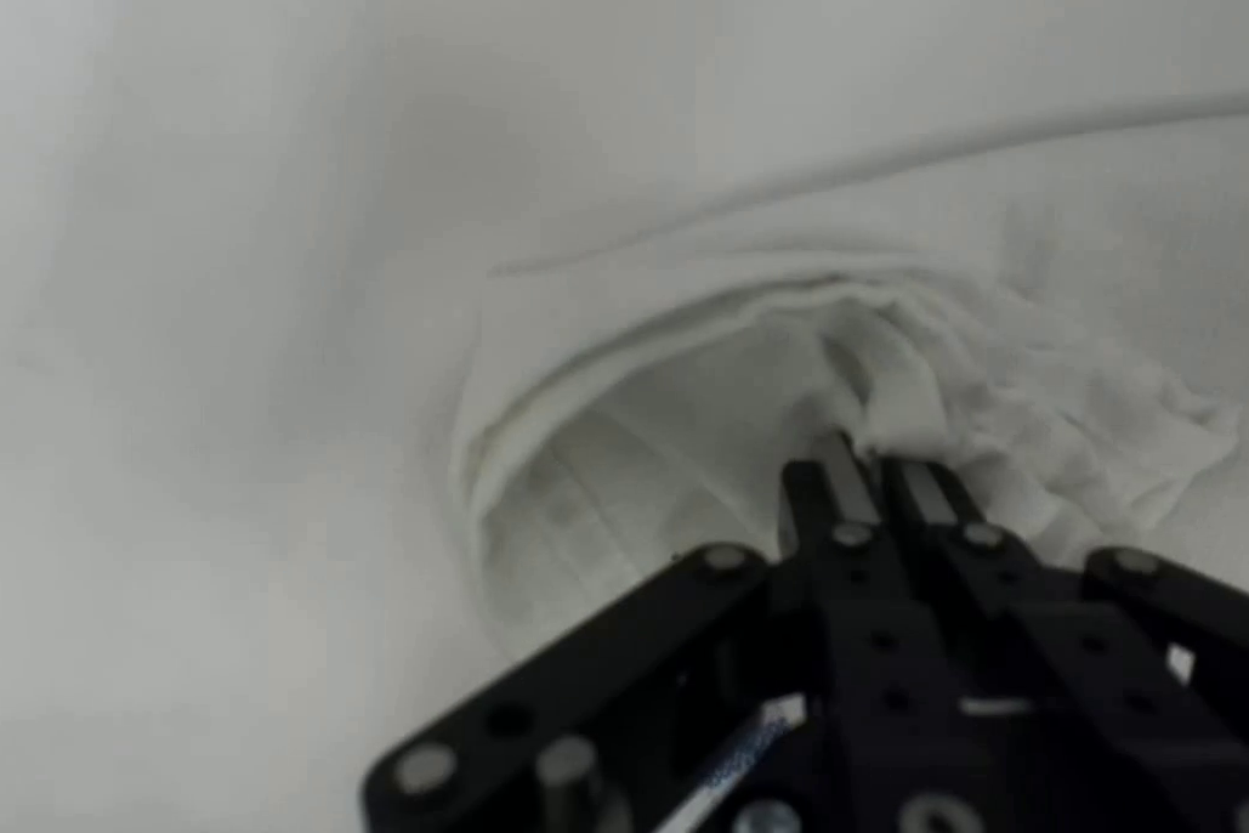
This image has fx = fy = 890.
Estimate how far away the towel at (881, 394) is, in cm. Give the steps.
Actual size ≈ 14.6 cm
Endpoints: (451, 466), (1132, 353)
Size in pixels = √((1132 − 451)² + (466 − 353)²) = 690 px
Depth = focal length × actual size / size in pixels = 890 × 14.6 / 690 = 18.8 cm
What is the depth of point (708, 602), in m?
0.111
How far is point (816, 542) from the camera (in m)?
0.131
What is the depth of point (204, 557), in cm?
20.7
